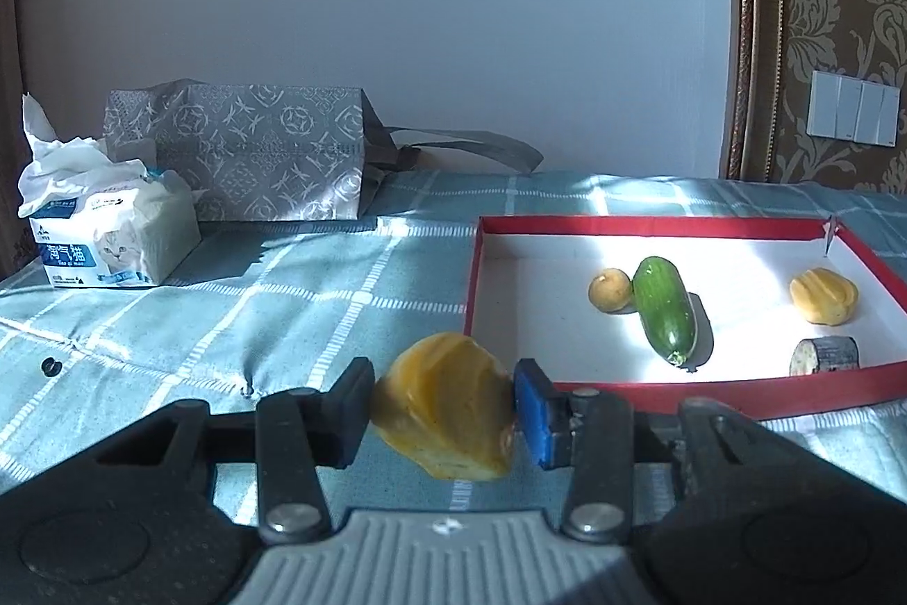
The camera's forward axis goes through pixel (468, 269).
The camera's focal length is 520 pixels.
Q: where is the ridged yellow fruit chunk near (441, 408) relative to the camera? answer as x, y, z in cm, using x right, y down, z forward.
A: (-0.1, 4.2, 12.7)
Q: Tell me the coordinates of the cucumber in the camera's frame of reference, where the axes are x right, y down, z forward, in cm.
A: (12.4, 3.1, 28.1)
